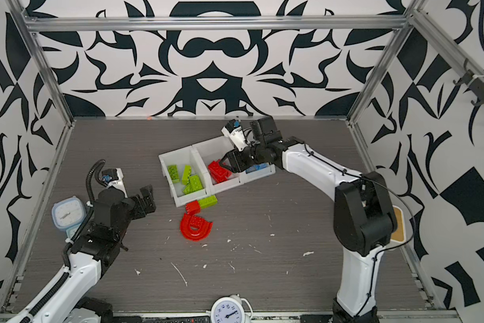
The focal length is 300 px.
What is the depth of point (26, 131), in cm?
99.6
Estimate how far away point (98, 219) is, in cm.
63.3
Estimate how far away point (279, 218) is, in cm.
95.5
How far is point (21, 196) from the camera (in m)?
0.96
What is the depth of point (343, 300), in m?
0.66
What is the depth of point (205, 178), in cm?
97.3
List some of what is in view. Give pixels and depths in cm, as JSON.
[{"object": "lone green lego brick", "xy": [173, 169], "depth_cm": 104.4}, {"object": "white analog clock", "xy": [230, 315], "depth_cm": 75.7}]
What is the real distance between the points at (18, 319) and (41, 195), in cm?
69.2
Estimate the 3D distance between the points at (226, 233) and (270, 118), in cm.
38.5
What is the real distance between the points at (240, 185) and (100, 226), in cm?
50.9
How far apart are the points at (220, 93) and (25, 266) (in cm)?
87.9
